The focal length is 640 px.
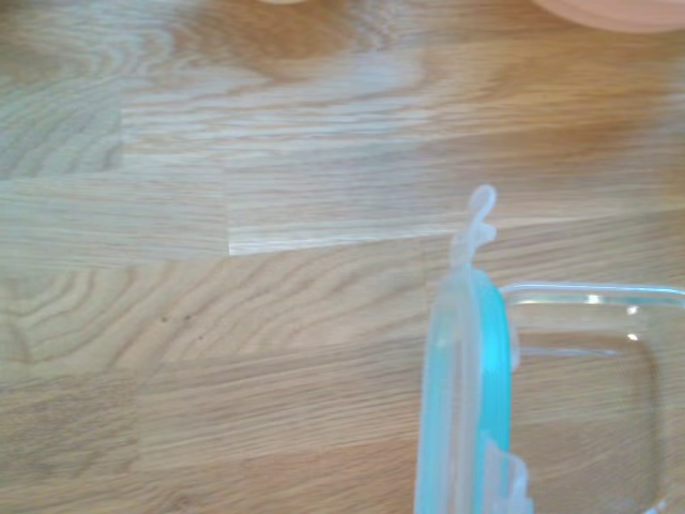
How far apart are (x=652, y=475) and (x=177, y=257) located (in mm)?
263

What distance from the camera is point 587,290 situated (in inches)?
13.13

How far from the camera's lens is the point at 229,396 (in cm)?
32.2

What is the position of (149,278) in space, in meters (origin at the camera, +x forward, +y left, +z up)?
(0.328, 0.103, -0.009)

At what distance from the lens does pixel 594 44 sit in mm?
352

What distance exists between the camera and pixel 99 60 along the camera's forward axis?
0.342 metres

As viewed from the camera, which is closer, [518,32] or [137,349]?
[137,349]

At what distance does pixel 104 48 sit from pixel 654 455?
0.352 metres

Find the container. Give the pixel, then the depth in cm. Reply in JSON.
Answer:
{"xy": [598, 374], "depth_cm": 32.8}

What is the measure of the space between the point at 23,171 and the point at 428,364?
229mm

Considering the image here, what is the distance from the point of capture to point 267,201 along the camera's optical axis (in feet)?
1.098

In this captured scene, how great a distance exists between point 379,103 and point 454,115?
0.041 m

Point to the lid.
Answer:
(460, 407)

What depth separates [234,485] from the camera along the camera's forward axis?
1.036 ft

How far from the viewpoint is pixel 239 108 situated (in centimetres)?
34.1

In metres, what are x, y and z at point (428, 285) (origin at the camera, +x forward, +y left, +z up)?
(0.332, -0.040, -0.013)

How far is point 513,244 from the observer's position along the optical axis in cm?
33.6
